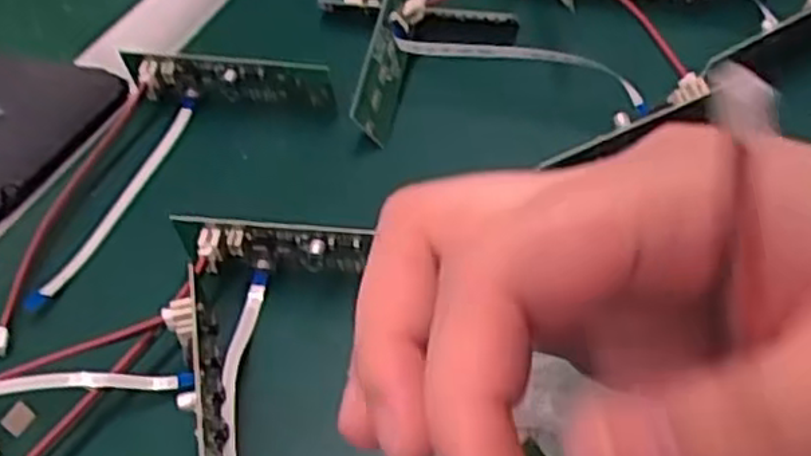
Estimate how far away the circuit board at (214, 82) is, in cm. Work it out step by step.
Endpoints: (127, 72), (332, 89)
Actual size ≈ 7.8 cm
Apparent size = √((332 - 127)² + (89 - 72)²) = 206 px
Focal length ≈ 900 px
Depth = focal length · actual size / apparent size = 900 · 7.8 / 206 = 34.1 cm
